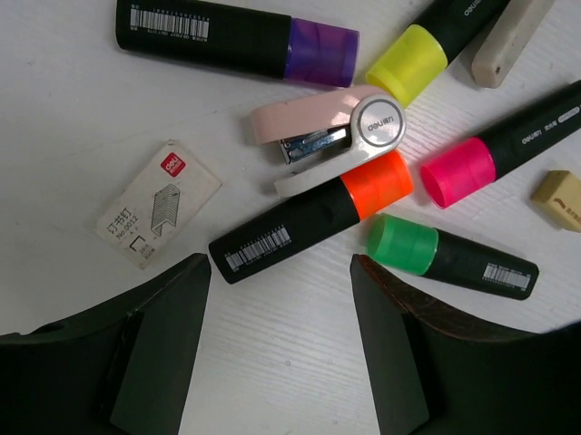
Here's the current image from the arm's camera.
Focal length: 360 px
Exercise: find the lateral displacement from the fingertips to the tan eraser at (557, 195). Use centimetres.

15.2cm right

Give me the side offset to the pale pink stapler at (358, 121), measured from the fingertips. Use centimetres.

3.5cm right

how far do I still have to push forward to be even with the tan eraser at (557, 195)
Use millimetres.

52mm

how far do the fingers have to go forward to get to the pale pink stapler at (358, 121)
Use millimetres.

50mm

